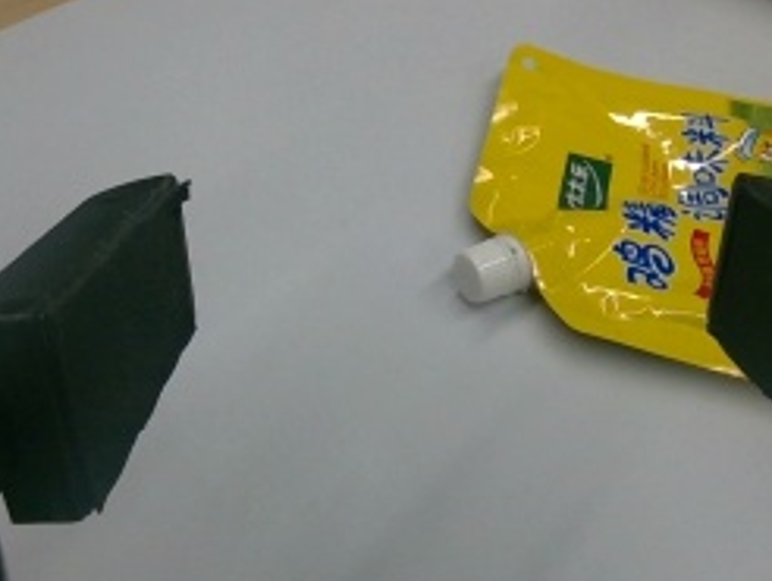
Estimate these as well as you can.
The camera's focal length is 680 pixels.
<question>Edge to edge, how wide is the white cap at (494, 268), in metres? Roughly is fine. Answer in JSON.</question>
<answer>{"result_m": 0.03}</answer>
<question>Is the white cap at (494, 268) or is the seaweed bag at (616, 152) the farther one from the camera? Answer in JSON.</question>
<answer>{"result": "seaweed bag"}</answer>
